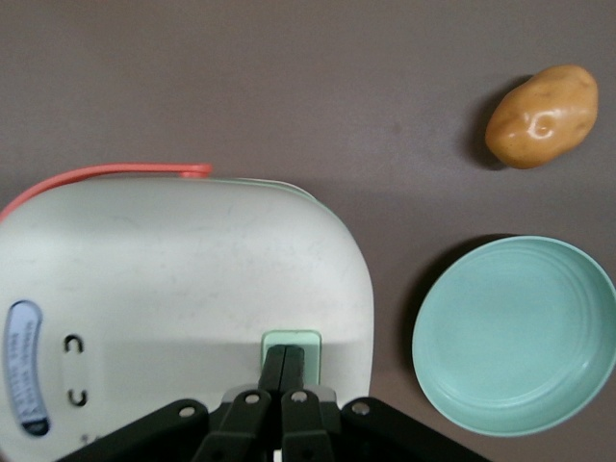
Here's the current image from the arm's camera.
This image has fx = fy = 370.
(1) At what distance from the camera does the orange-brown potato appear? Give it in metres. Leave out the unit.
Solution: 0.279
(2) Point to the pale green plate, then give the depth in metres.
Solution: x=515, y=332, 0.357 m
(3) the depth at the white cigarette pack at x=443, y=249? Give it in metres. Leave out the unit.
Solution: Not visible.
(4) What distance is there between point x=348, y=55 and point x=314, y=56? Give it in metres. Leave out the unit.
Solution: 0.030
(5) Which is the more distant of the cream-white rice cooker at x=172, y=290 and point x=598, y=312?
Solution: point x=598, y=312
